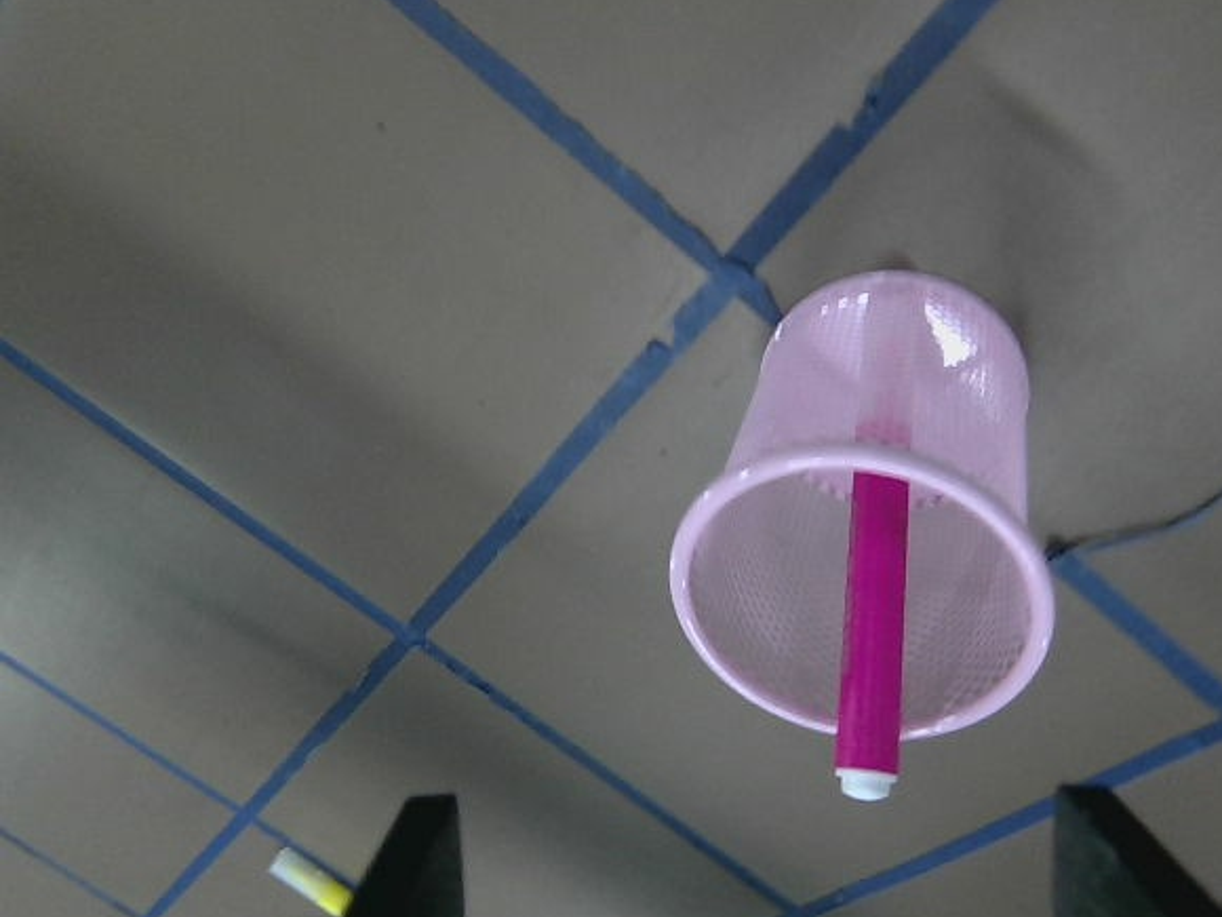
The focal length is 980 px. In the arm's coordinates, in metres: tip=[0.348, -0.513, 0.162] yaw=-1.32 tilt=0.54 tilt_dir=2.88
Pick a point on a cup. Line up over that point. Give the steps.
Cup: at (930, 363)
Spot straight below the gripper: (845, 470)
Error right in the image ≈ 0.017 m
Error up in the image ≈ 0.023 m
Image right, in the arm's axes = (cos(yaw), sin(yaw)) = (cos(-1.32), sin(-1.32)) = (0.248, -0.969)
Image up, in the arm's axes = (-sin(yaw), cos(yaw)) = (0.969, 0.248)
Move = error right * image right + error up * image up = 0.017 * (0.248, -0.969) + 0.023 * (0.969, 0.248) = (0.027, -0.011) m
Target = tip + move = (0.348, -0.513) + (0.027, -0.011) = (0.375, -0.524) m
Distance to move = sqrt(0.027^2 + (-0.011)^2) = 0.029 m
Already lined up (within 0.02 m)? 0.029 >= 0.02, so no
